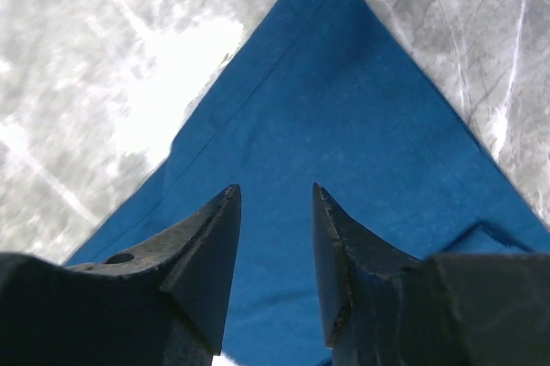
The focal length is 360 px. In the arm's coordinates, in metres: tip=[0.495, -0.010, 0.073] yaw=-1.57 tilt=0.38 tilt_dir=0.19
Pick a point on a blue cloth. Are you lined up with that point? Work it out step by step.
Blue cloth: pixel (322, 101)
Spot straight below the gripper: (287, 135)
Error right in the image ≈ 0.019 m
Error up in the image ≈ 0.020 m
Image right, in the arm's axes = (cos(yaw), sin(yaw)) = (cos(-1.57), sin(-1.57)) = (0.001, -1.000)
Image up, in the arm's axes = (-sin(yaw), cos(yaw)) = (1.000, 0.001)
Move = error right * image right + error up * image up = 0.019 * (0.001, -1.000) + 0.020 * (1.000, 0.001) = (0.020, -0.019) m
Goal = tip + move = (0.495, -0.010) + (0.020, -0.019) = (0.515, -0.029) m
Distance to move = sqrt(0.020^2 + (-0.019)^2) = 0.028 m
Lined up (within 0.02 m)? 0.028 >= 0.02, so no
